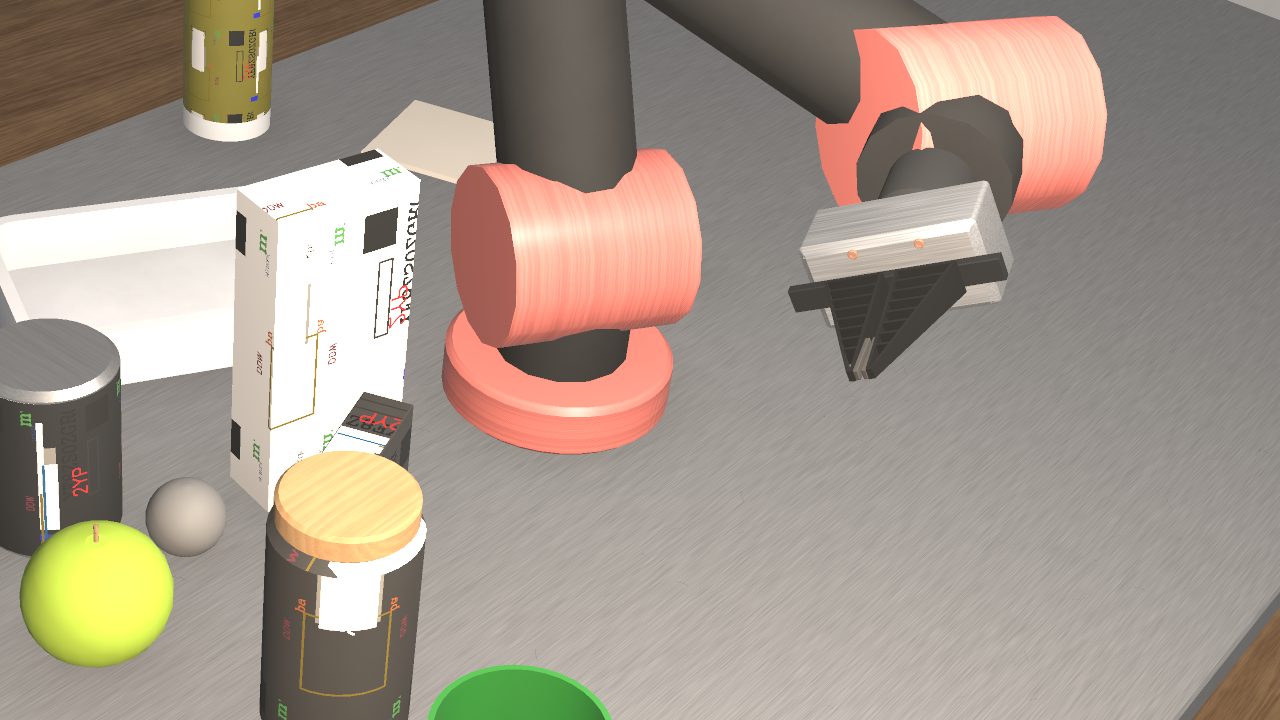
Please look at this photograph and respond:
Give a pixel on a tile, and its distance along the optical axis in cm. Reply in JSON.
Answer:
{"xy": [436, 141], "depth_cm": 147.8}

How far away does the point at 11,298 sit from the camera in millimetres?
1177

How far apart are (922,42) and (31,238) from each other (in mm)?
587

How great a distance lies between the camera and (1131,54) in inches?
70.74

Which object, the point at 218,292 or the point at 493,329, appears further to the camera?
the point at 218,292

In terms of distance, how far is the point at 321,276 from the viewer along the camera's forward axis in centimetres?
104.2

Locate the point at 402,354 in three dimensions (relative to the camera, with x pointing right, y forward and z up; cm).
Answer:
(-13.4, 111.7, 0.3)

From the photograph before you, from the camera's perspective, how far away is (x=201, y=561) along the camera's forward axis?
1.067 m

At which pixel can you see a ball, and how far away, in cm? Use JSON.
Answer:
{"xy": [186, 517], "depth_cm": 104.1}

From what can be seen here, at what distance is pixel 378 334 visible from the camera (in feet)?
3.592

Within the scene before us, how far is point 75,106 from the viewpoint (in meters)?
3.053

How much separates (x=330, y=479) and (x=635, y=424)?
31.5 centimetres

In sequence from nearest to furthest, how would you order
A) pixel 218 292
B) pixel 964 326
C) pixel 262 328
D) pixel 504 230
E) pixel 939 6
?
1. pixel 262 328
2. pixel 504 230
3. pixel 218 292
4. pixel 964 326
5. pixel 939 6

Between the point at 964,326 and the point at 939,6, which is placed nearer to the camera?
the point at 964,326

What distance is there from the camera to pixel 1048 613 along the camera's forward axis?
1.127 m

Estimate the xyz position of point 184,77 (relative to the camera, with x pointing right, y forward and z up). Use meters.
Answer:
(-0.330, 1.435, 0.205)

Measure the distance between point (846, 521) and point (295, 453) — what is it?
32.5 cm

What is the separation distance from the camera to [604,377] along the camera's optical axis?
3.935 feet

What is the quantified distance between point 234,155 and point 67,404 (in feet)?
1.529
